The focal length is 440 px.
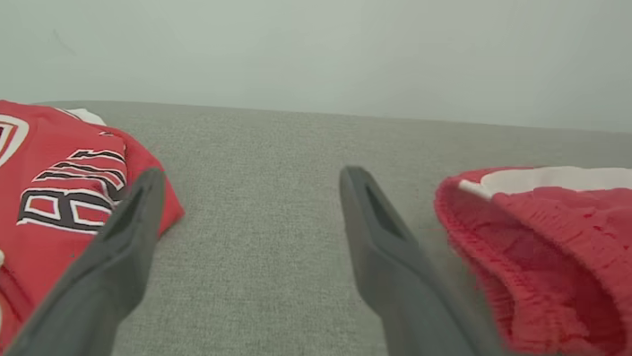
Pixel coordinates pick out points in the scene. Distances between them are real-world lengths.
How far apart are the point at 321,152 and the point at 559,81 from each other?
0.439 metres

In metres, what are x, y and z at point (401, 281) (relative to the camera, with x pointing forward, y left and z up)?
(0.080, -0.015, -0.018)

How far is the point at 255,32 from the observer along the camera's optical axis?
22.42 inches

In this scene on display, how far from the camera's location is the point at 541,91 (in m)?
0.641

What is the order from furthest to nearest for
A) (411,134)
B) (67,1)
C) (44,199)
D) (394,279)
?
(67,1), (411,134), (44,199), (394,279)

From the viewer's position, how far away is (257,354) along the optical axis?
0.202 m

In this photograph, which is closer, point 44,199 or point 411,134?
point 44,199

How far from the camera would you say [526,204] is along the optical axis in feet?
0.734

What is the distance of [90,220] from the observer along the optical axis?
20.7cm

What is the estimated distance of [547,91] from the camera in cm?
64.2

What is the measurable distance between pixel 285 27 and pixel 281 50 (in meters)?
0.031

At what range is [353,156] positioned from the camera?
36.4 cm

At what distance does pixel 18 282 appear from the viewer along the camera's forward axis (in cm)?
17.5

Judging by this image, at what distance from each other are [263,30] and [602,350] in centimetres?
49.4

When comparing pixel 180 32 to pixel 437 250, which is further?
pixel 180 32

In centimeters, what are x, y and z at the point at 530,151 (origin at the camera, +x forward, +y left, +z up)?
(41.8, -19.2, 2.4)

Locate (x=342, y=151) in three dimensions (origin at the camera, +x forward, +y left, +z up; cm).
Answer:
(36.9, -2.3, 2.2)

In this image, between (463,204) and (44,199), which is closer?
(44,199)

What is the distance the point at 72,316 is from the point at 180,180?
25.4 centimetres

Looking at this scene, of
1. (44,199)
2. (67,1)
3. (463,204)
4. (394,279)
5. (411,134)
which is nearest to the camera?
(394,279)

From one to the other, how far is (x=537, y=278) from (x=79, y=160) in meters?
0.258

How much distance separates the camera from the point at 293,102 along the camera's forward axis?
621 millimetres

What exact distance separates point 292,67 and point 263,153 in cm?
27.9
